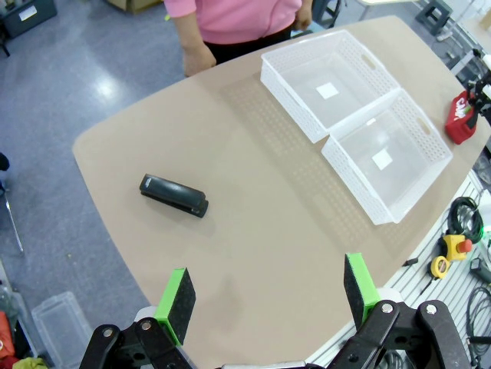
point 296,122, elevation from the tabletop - 0 millimeters
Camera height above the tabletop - 481 millimeters
